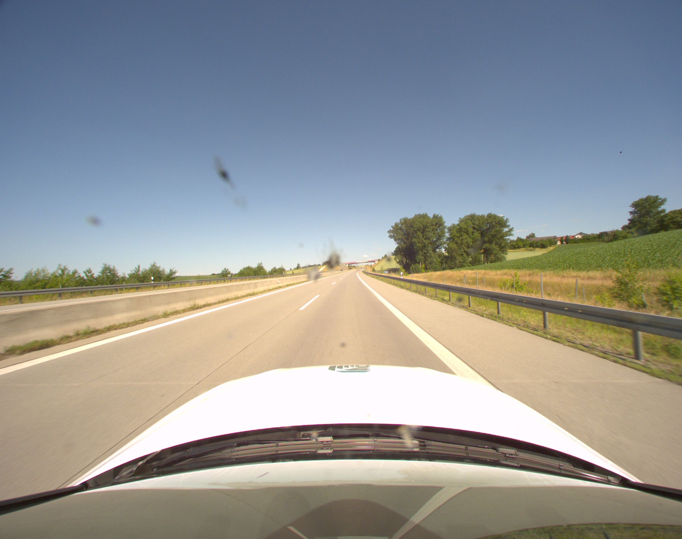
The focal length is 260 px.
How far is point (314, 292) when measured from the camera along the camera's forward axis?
1833 centimetres

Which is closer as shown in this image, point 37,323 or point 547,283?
point 37,323

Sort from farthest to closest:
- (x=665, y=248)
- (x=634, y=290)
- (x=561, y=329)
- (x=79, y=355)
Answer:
1. (x=665, y=248)
2. (x=634, y=290)
3. (x=561, y=329)
4. (x=79, y=355)

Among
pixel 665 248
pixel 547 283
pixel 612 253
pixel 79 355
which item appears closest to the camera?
pixel 79 355

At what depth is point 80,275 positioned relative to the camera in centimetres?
2467

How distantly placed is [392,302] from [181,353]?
353 inches

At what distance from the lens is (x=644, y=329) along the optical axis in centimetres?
412

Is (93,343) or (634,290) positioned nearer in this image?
(93,343)

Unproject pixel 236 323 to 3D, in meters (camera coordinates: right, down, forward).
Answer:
(-3.25, 1.62, 7.60)

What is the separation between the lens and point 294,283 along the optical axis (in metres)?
29.1

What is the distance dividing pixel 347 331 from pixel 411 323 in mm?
2047

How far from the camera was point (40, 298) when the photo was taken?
17.5 meters

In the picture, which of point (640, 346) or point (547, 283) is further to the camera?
point (547, 283)

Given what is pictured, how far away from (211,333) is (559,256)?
232 feet

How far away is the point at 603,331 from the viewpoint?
6.12m

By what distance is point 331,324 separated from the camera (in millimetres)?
7259

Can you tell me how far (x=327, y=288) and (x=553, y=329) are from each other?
1723cm

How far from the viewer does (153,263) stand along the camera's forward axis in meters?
33.1

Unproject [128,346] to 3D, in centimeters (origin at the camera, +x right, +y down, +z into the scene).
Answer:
(-457, 163, 536)

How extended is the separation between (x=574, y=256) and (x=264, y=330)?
212 ft

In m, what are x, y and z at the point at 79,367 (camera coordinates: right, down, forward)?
(-4.42, 1.62, 4.23)

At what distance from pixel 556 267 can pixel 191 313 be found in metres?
48.6

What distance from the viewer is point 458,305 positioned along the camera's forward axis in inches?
412
